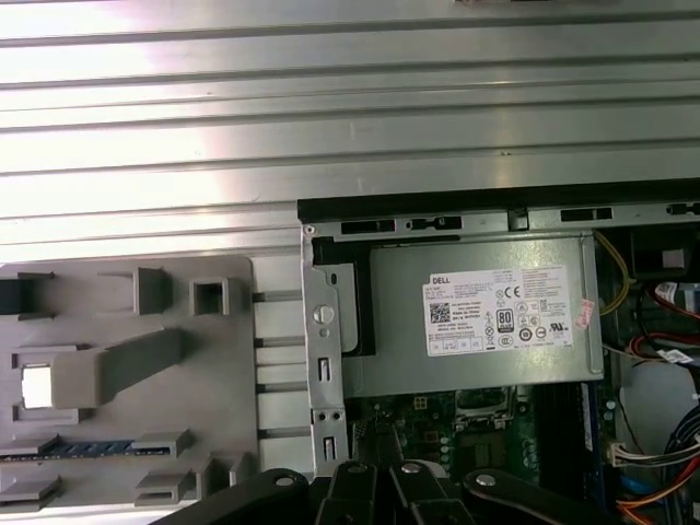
what depth is the cpu at pixel column 35, row 385 at
I need it in m. A rough figure will do. Digits only.
Answer: 0.35
how far away is the surface at column 576, row 89 from the camera in this shot
I need it in m. A rough figure will do. Digits only.
Answer: 0.39
The surface at column 596, row 54 — depth, in m? A rough figure will do. Digits only.
Answer: 0.39
Along the viewing direction, how far away is the surface at column 96, row 498, in m? A rough figure will do. Digits only.
Answer: 0.36
